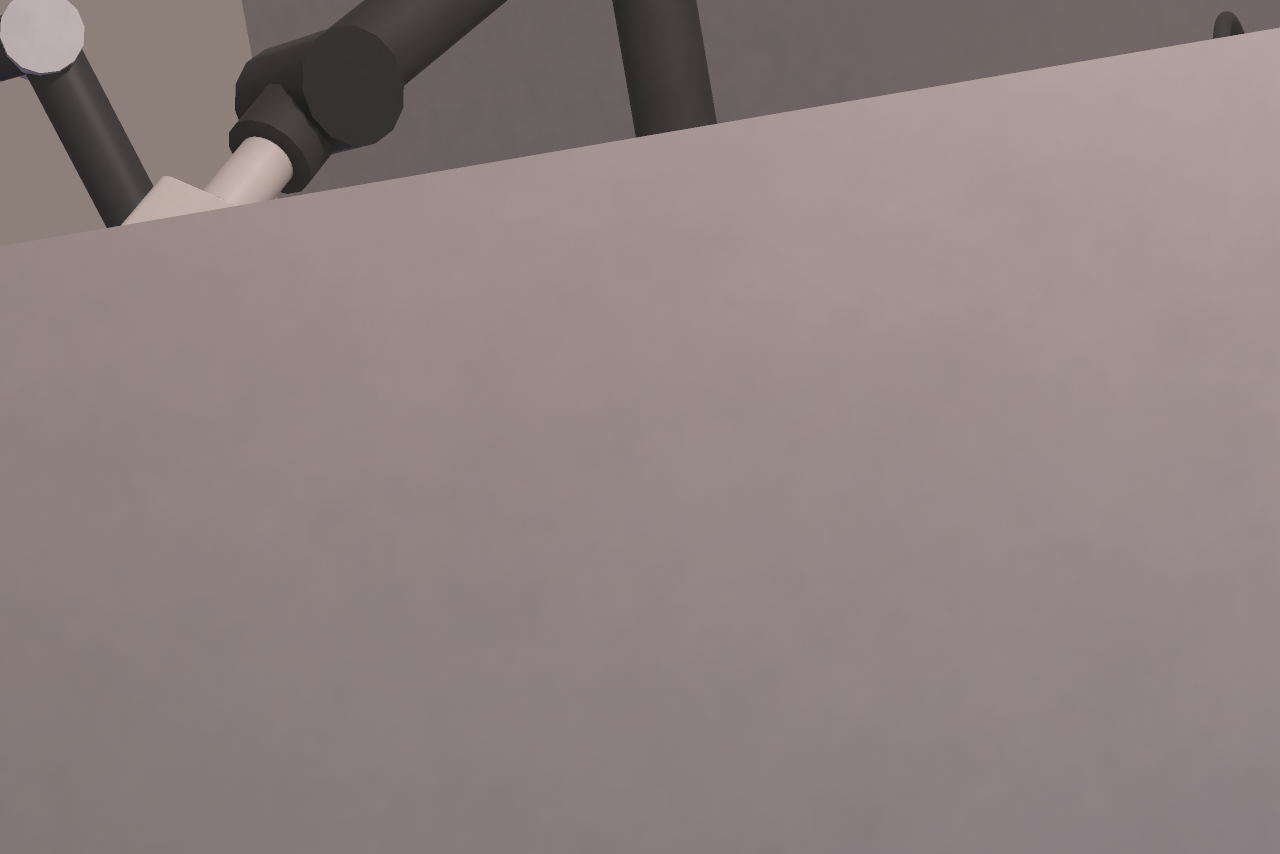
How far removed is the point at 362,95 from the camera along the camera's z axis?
1.499 m

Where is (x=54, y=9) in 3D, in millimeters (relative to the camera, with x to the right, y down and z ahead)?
(-426, -304, 1563)

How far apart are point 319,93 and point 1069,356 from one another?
2.301ft

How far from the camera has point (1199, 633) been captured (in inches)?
37.50

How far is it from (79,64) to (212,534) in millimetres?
730

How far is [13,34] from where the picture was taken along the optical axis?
1555mm

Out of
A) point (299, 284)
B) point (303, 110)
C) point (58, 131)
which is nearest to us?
point (299, 284)

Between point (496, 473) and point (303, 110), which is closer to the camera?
point (496, 473)

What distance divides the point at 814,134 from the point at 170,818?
0.423 metres

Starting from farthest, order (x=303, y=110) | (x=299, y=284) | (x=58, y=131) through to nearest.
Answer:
(x=58, y=131) > (x=303, y=110) > (x=299, y=284)

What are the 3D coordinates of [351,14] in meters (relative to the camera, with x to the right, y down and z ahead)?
(-0.206, -0.295, 1.535)

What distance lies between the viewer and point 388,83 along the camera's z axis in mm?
1514

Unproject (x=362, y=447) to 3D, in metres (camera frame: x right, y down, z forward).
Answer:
(-0.124, 0.009, 0.958)

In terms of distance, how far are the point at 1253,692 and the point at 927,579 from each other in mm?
153

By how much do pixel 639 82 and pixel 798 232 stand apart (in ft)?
2.460

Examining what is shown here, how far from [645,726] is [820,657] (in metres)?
0.085

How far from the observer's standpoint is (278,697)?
3.184 feet

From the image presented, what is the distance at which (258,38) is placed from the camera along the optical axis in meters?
6.830

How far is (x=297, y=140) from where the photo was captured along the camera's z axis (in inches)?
57.80

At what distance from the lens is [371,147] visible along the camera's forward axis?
21.620 feet

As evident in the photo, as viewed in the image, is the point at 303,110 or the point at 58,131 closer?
the point at 303,110

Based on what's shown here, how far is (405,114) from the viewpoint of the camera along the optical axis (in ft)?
21.229

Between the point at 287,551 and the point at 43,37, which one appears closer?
the point at 287,551
